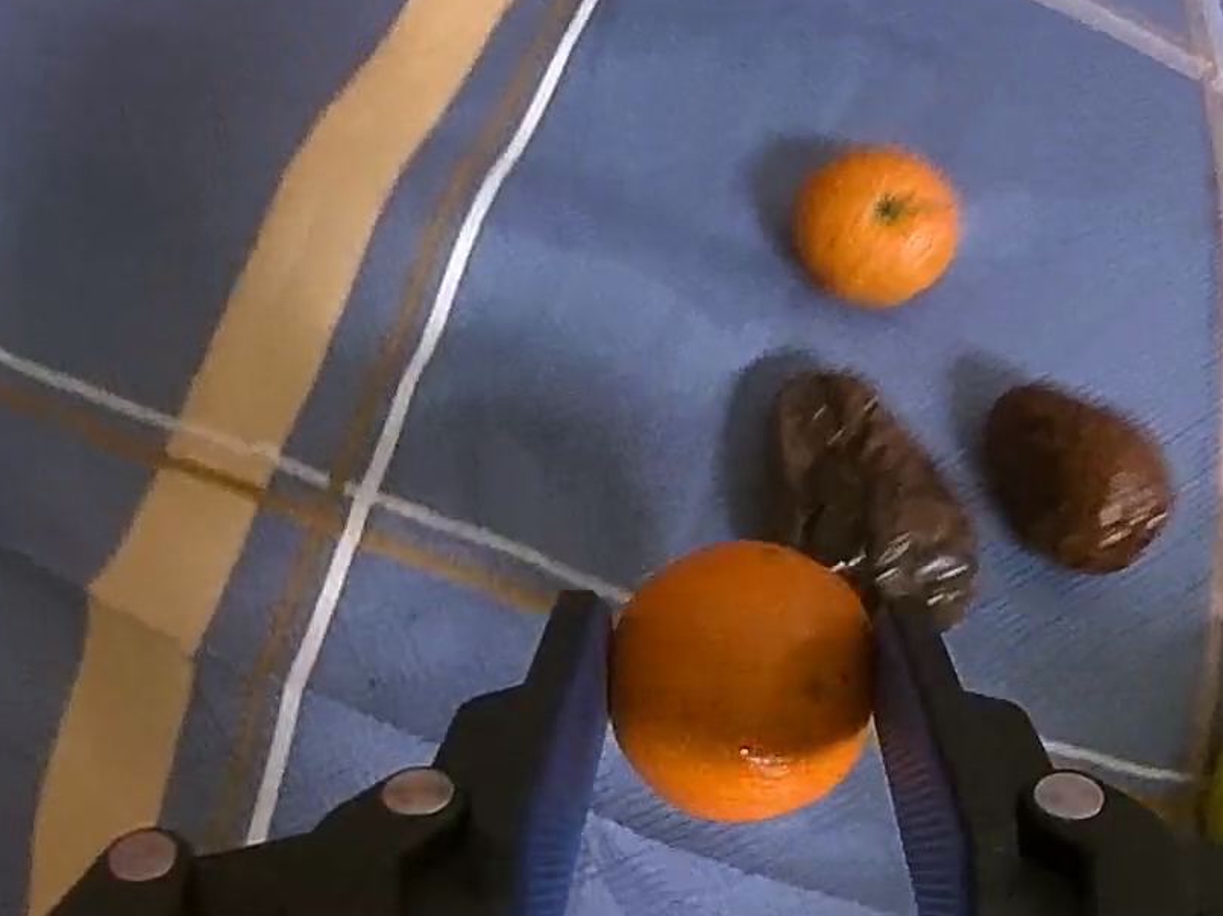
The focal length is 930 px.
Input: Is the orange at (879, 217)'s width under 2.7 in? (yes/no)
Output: Yes
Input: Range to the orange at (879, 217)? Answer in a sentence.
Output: Its depth is about 7.5 in.
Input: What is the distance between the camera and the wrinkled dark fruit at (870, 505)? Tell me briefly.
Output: Maybe 6.5 in.
